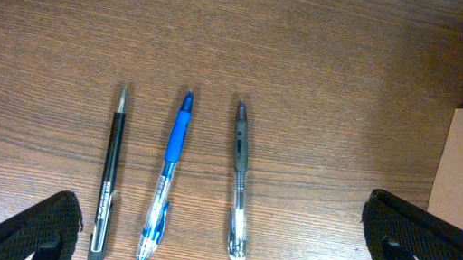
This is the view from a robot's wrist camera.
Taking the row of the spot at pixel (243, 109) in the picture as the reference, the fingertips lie below it.
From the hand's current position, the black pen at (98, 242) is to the left.
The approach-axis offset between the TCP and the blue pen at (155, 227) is 9.0cm.
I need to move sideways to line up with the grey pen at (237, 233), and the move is 0.9cm right.
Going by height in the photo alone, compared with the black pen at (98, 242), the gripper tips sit higher.
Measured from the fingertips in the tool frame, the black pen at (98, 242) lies 9.7cm left, 12.0cm down and 8.0cm forward.
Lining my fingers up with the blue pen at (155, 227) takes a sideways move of 5.5cm left.
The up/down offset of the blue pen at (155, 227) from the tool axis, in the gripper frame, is 11.4cm down.
